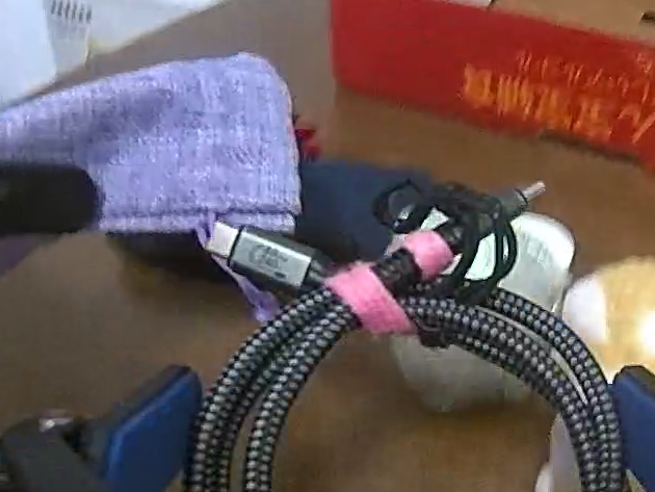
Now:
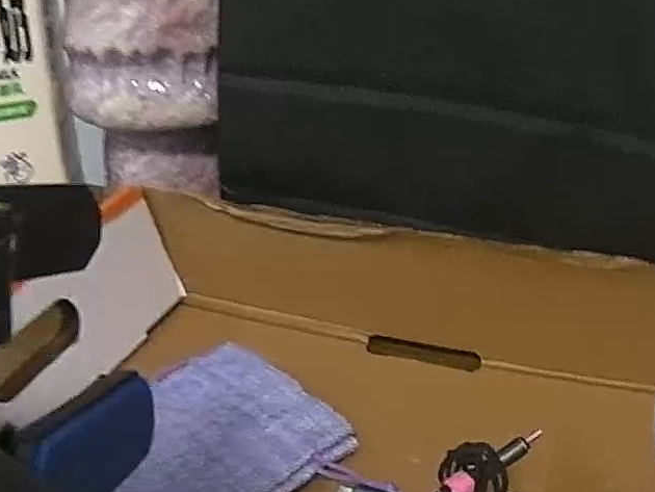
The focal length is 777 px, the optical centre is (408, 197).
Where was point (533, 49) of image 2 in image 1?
out of view
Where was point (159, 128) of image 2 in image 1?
out of view
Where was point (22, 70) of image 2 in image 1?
out of view
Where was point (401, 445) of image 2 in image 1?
out of view
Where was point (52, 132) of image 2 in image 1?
out of view
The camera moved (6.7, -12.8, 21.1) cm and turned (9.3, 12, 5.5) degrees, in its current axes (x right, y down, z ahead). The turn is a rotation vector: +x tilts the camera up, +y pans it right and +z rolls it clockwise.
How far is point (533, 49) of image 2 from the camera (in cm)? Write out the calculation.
In image 1: out of view, so can't triangulate
Depth ≈ 33.2 cm
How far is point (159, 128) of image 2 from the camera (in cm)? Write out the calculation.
In image 1: out of view, so can't triangulate
Depth ≈ 41.1 cm
